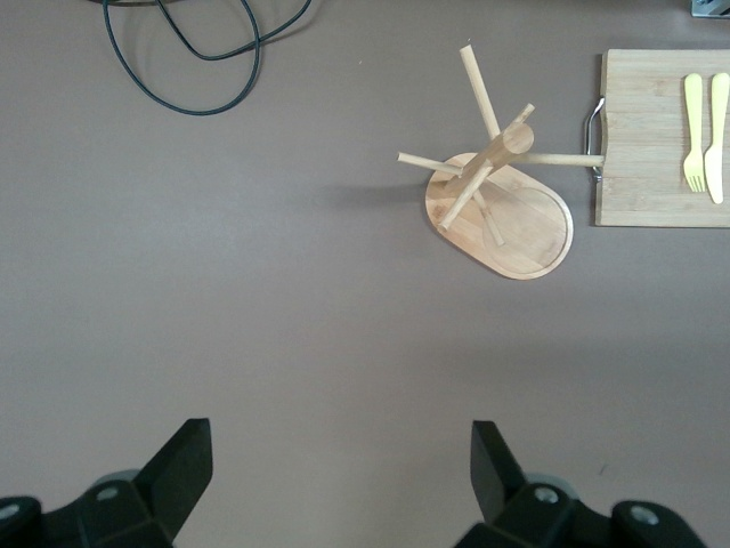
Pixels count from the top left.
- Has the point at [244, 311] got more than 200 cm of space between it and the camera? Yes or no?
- No
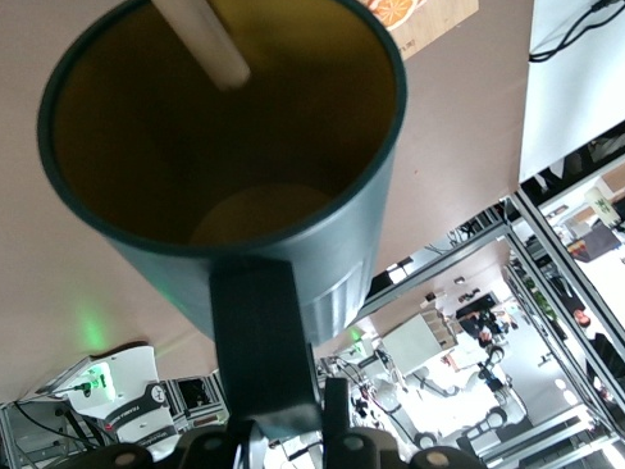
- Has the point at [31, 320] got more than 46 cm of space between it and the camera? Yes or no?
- Yes
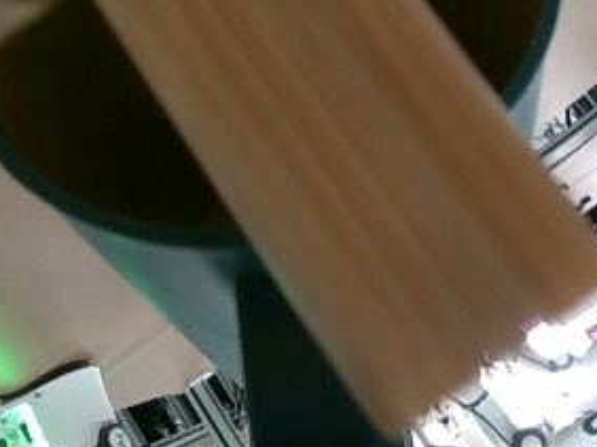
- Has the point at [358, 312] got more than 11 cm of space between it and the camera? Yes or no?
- No
